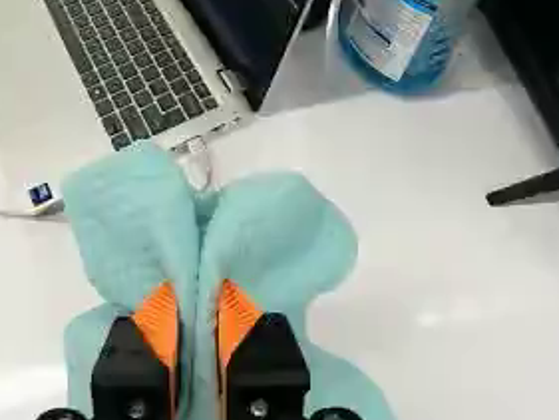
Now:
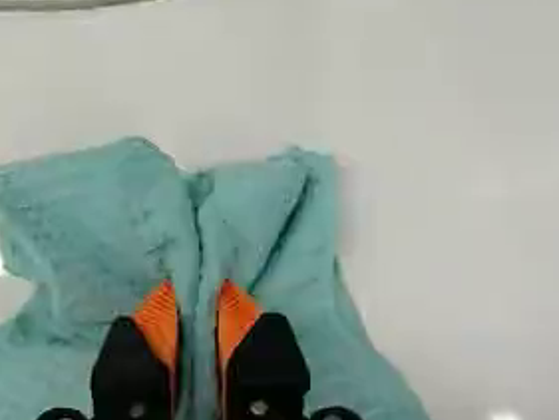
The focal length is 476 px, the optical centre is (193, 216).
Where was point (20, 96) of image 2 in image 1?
[76, 277]
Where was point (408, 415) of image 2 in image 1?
out of view
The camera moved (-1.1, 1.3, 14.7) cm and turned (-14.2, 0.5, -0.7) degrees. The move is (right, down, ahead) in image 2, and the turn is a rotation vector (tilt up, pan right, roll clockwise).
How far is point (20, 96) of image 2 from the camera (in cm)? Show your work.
Same point in image 1: (76, 277)
Lens distortion: small
Corrected for the turn = (76, 277) rotated by (14.2, -0.5, 0.7) degrees = (72, 157)
Shift in y = 157 - 96 = 61 px
Pixels from centre = 157 - 216 = -59 px
Depth = (focal length · move down - pixels from centre · move ahead) / shift = (476 · 1.3 - (-59) · 14.7) / 61 = (618.8 - (-867.3)) / 61 = 1486.1 / 61 = 24.4 cm
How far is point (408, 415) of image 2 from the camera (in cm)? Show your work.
Same point in image 1: out of view, so can't triangulate
Depth ≈ 18.5 cm
